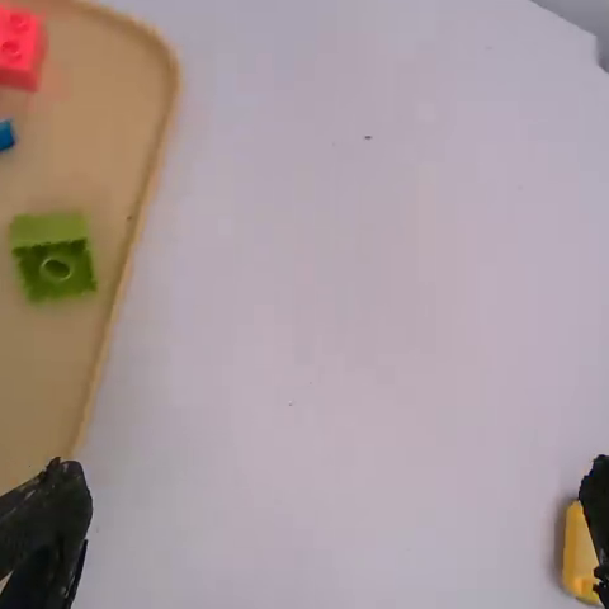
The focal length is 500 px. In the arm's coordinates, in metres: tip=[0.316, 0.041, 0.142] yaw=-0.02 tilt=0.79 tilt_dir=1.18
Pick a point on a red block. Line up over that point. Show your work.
Red block: at (0, 42)
Going straight down, the gripper lands at: (211, 461)
Gap right in the image ≈ -0.115 m
Gap up in the image ≈ 0.197 m
Image right, in the arm's axes = (cos(yaw), sin(yaw)) = (cos(-0.02), sin(-0.02)) = (1.000, -0.020)
Image up, in the arm's axes = (-sin(yaw), cos(yaw)) = (0.020, 1.000)
Move = gap right · image right + gap up · image up = -0.115 · (1.000, -0.020) + 0.197 · (0.020, 1.000) = (-0.111, 0.199) m
New position = tip + move = (0.316, 0.041) + (-0.111, 0.199) = (0.205, 0.240) m
Distance to move = √((-0.111)² + 0.199²) = 0.228 m
Lined up before the move (within 0.02 m)? 0.228 ≥ 0.02, so no
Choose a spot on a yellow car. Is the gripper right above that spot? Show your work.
Yellow car: at (581, 552)
Going straight down, the gripper lands at: (211, 461)
Gap right in the image ≈ 0.225 m
Gap up in the image ≈ -0.059 m
Image right, in the arm's axes = (cos(yaw), sin(yaw)) = (cos(-0.02), sin(-0.02)) = (1.000, -0.020)
Image up, in the arm's axes = (-sin(yaw), cos(yaw)) = (0.020, 1.000)
Move = gap right · image right + gap up · image up = 0.225 · (1.000, -0.020) + (-0.059) · (0.020, 1.000) = (0.224, -0.064) m
New position = tip + move = (0.316, 0.041) + (0.224, -0.064) = (0.540, -0.023) m
Distance to move = √(0.224² + (-0.064)²) = 0.233 m
Lined up (within 0.02 m)? 0.233 ≥ 0.02, so no
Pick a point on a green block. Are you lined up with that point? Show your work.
Green block: at (52, 259)
Going straight down, the gripper lands at: (211, 461)
Gap right in the image ≈ -0.080 m
Gap up in the image ≈ 0.089 m
Image right, in the arm's axes = (cos(yaw), sin(yaw)) = (cos(-0.02), sin(-0.02)) = (1.000, -0.020)
Image up, in the arm's axes = (-sin(yaw), cos(yaw)) = (0.020, 1.000)
Move = gap right · image right + gap up · image up = -0.080 · (1.000, -0.020) + 0.089 · (0.020, 1.000) = (-0.078, 0.091) m
New position = tip + move = (0.316, 0.041) + (-0.078, 0.091) = (0.238, 0.132) m
Distance to move = √((-0.078)² + 0.091²) = 0.120 m
Lined up (within 0.02 m)? 0.120 ≥ 0.02, so no
